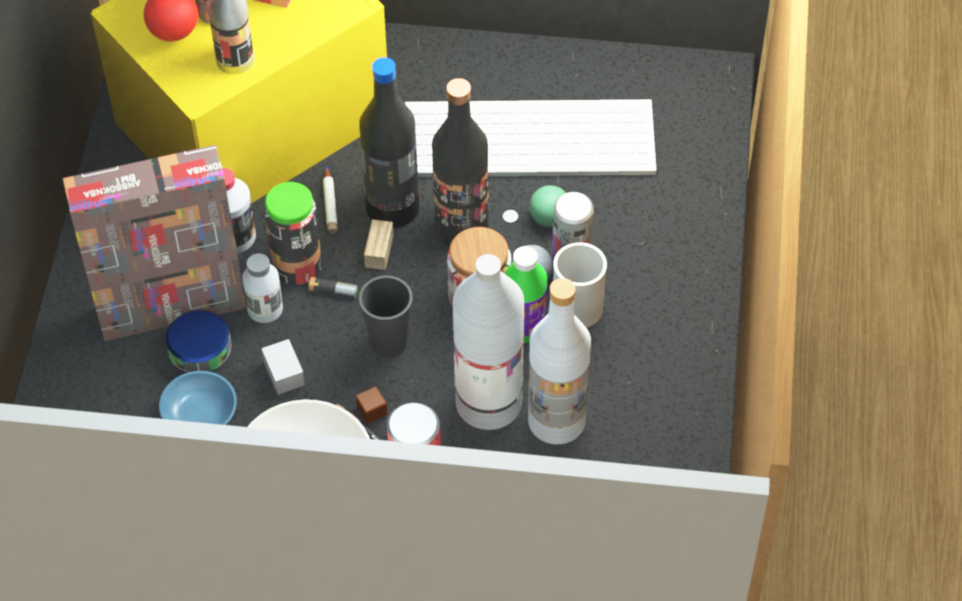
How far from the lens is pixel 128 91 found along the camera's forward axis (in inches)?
118.50

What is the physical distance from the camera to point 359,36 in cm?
296.4

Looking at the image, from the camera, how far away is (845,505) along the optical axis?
11.688 ft

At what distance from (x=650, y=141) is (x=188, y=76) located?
0.673 m

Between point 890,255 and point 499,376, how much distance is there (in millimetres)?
1325

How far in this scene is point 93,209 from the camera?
2.700 m

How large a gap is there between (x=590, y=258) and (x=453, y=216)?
0.651 feet

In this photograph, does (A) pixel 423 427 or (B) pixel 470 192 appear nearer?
(A) pixel 423 427

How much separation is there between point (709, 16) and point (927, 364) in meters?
0.880

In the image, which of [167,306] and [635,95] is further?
[635,95]

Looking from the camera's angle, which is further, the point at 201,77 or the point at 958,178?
the point at 958,178

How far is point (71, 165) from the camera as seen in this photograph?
3.246 meters

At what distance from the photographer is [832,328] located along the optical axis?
12.345 ft

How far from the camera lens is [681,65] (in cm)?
320.3

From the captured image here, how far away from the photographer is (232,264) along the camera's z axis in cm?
286.9

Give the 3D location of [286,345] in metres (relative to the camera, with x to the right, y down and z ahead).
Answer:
(-0.259, 0.060, 2.884)

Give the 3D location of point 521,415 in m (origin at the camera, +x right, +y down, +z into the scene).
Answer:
(0.053, 0.152, 2.859)
